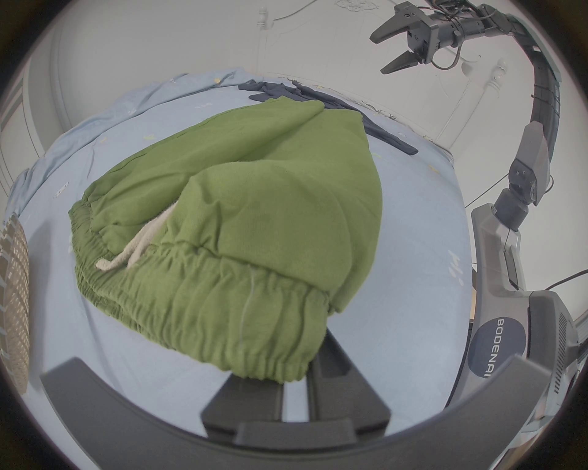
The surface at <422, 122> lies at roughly 50cm from the camera.
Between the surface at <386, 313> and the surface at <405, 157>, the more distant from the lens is the surface at <405, 157>.
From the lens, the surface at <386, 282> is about 12cm away.
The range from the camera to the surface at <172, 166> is 10cm.
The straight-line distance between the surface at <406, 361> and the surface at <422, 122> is 89cm.
